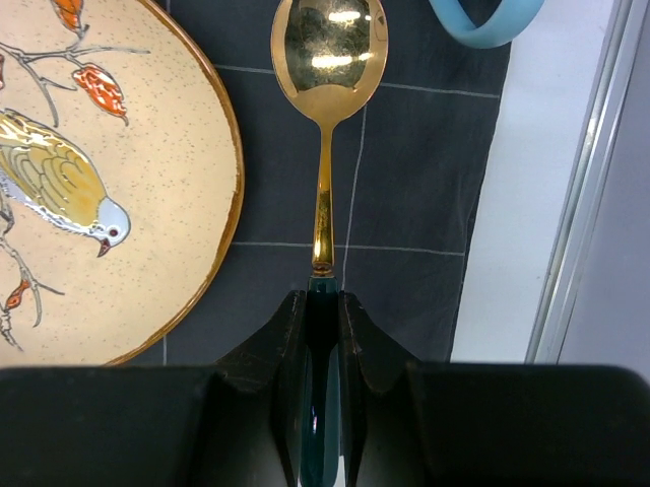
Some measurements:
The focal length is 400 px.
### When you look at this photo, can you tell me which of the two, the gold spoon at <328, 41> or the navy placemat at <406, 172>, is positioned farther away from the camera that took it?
the navy placemat

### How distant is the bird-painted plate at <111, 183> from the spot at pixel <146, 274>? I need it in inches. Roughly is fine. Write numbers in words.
two inches

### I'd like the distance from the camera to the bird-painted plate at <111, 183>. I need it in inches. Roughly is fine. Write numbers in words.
seven inches

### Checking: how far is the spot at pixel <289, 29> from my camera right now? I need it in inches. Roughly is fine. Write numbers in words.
five inches

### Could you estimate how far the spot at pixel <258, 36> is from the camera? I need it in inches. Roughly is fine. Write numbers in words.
seven inches

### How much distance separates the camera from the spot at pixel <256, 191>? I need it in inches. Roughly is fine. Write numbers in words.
eight inches

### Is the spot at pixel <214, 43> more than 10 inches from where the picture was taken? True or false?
false

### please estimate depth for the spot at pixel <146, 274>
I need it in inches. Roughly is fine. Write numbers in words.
eight inches

